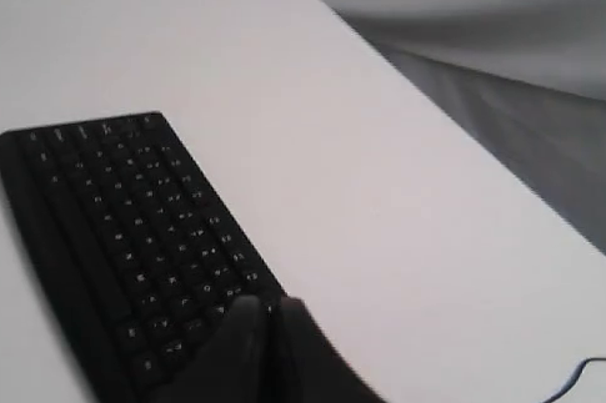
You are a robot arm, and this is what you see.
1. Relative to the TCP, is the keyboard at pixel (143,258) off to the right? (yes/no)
No.
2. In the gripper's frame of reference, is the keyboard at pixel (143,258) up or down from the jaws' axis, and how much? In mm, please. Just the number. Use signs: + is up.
-111
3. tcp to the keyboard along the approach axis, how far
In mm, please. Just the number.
282
